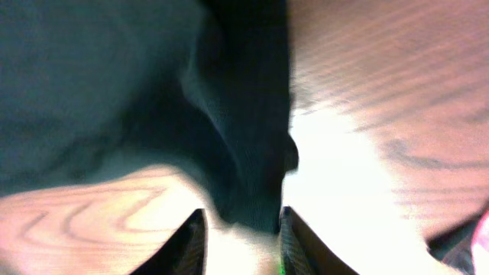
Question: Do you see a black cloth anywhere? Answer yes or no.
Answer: Yes.

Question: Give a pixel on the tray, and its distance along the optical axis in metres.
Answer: The camera can't see the tray from here.

